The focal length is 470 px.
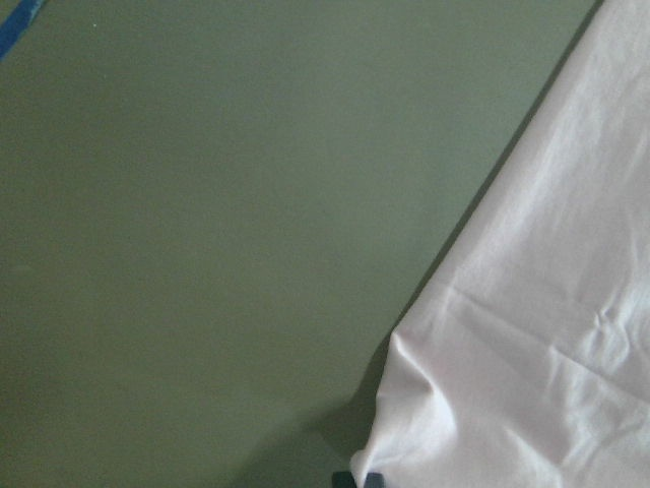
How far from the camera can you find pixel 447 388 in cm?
19.3

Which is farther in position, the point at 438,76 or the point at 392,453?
the point at 438,76

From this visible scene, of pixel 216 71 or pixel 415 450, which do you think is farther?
pixel 216 71

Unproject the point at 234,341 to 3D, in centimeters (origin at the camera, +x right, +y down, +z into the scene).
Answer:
(-3.7, 3.8, 19.3)

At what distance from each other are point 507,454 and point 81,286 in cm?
18.6

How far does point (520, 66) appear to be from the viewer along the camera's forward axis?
20.5cm

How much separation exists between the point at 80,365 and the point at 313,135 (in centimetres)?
13.4

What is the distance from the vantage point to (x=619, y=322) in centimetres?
19.7

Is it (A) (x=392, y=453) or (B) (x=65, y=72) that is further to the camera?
(B) (x=65, y=72)

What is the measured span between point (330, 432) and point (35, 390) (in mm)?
120

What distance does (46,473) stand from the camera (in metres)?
0.187

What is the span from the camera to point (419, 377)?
0.613 ft

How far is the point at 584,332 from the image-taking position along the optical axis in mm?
197

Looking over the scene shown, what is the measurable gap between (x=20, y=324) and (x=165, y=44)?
5.14 inches

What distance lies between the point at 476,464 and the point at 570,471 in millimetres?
38

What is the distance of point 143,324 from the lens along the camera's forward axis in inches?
7.57

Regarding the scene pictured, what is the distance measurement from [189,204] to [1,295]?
84 millimetres

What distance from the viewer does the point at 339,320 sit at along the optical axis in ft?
0.639

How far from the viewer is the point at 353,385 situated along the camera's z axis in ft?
0.633

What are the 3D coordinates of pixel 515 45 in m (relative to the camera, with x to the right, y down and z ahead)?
(0.083, -0.088, 0.206)

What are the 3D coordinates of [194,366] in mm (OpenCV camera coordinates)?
(-53, 48, 192)
